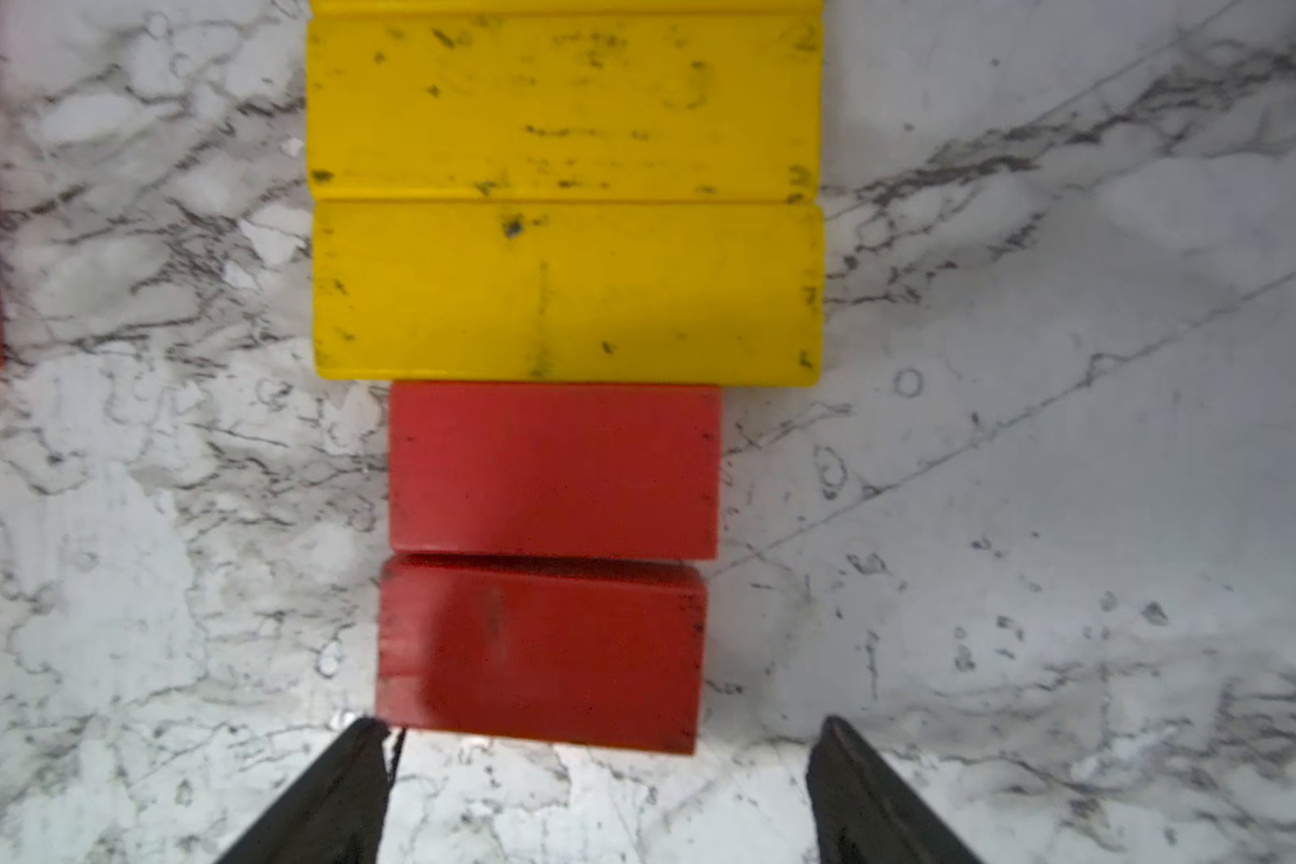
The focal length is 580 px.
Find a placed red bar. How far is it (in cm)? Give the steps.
Location: (522, 647)
Edges: (379, 637), (701, 661)
Size in the image = √((701 − 379)² + (661 − 637)²) = 323 px
Actual size ≈ 5.6 cm
Depth = focal length × actual size / size in the image = 580 × 5.6 / 323 = 10.1 cm
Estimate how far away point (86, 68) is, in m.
0.120
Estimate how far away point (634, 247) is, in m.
0.103
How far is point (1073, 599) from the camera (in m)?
0.118
